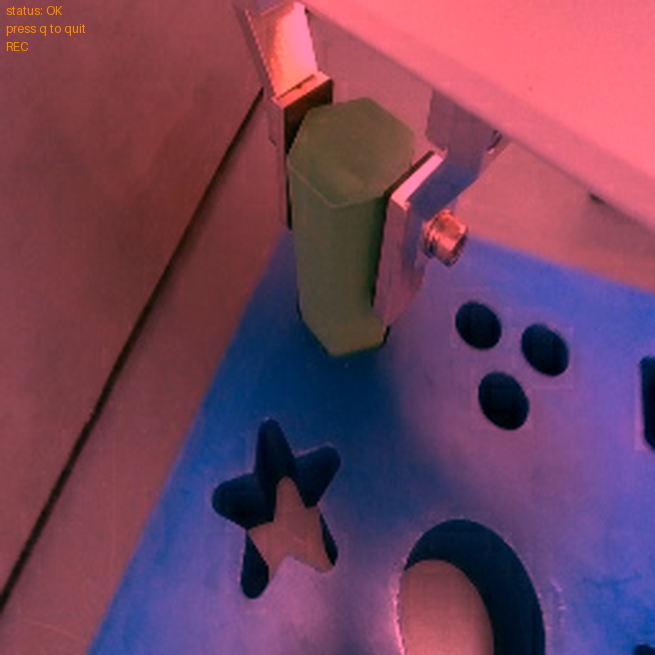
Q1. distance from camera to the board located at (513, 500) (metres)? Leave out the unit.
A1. 0.136

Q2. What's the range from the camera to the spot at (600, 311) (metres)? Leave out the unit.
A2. 0.165

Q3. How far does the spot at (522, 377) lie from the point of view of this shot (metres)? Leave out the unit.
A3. 0.157

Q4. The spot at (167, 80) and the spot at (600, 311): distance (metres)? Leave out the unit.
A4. 0.268

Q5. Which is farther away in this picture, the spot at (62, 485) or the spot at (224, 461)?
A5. spot at (62, 485)

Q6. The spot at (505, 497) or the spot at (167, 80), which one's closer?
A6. spot at (505, 497)

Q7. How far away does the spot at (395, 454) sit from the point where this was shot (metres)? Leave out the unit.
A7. 0.144

